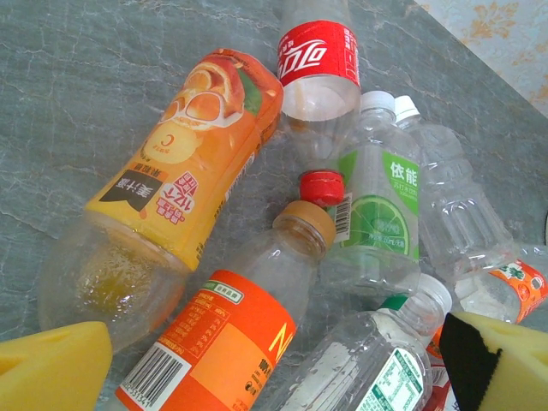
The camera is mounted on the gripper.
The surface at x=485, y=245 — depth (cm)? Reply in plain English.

The z-distance from the camera to the surface at x=485, y=245 is 24.8 centimetres.

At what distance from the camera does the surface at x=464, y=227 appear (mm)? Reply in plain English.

The surface at x=464, y=227 sits 253 millimetres from the camera.

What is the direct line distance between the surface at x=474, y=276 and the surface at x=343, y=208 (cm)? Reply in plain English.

Measured point to point, the surface at x=474, y=276 and the surface at x=343, y=208 are 12.9 centimetres apart.

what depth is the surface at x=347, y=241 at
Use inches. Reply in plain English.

Along the camera's viewing axis, the surface at x=347, y=241 is 8.7 inches out.

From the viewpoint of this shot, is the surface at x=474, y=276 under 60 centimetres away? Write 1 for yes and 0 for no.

1

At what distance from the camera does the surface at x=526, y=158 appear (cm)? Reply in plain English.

The surface at x=526, y=158 lies at roughly 43.6 centimetres from the camera.

